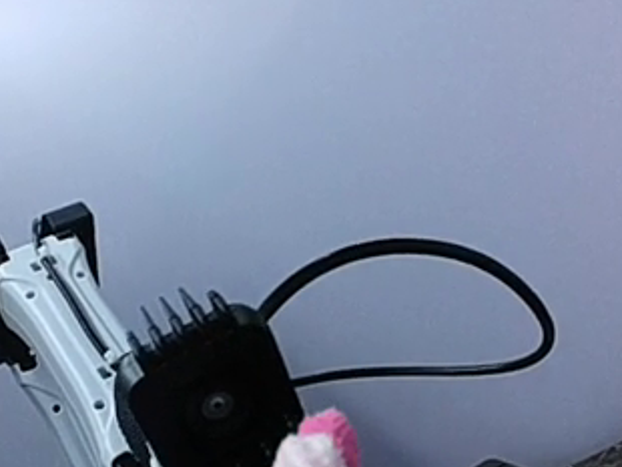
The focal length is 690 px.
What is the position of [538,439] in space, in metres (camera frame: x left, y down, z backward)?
(-0.267, 0.235, -0.744)

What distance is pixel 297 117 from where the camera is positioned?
0.705 metres

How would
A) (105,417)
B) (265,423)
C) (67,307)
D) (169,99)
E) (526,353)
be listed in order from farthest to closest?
(526,353) → (169,99) → (67,307) → (105,417) → (265,423)

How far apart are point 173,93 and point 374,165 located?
0.221 m

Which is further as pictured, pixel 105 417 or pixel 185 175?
pixel 185 175

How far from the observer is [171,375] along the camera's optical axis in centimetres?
14.4

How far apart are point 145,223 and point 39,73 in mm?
200

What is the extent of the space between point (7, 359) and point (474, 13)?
1.912 ft

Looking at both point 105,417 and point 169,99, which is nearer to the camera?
point 105,417

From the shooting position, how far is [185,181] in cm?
69.7

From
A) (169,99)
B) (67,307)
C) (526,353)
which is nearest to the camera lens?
(67,307)

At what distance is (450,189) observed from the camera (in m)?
0.725

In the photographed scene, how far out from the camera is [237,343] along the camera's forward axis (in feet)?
0.487

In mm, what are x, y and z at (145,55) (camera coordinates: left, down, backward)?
(170, -188, -687)

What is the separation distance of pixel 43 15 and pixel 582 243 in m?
0.644

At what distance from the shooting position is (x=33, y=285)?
0.408m

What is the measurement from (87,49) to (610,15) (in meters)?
0.593

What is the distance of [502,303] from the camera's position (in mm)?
736

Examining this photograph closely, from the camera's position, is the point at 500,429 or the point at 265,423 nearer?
the point at 265,423

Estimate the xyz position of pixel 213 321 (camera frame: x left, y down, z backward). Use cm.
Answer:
(2.1, 1.9, -14.6)

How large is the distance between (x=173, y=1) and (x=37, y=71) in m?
0.161

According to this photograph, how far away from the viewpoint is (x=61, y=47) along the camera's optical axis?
678 mm

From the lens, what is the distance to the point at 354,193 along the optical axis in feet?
2.347
